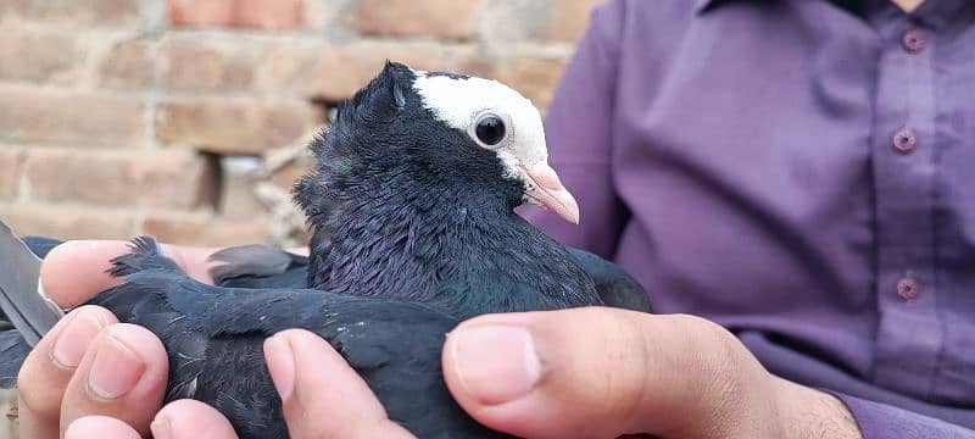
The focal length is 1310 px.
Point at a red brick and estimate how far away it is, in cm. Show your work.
Location: (122, 178)
Opposite edges: (24, 173), (215, 181)
Span in pixels = sqrt((215 - 24)**2 + (181 - 173)**2) = 191 px
True span ~ 22.0 cm
Depth = focal length * true span / span in pixels = 1310 * 22.0 / 191 = 150.9 cm
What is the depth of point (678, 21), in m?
1.298
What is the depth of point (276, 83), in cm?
150.2
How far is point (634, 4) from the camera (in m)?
1.323
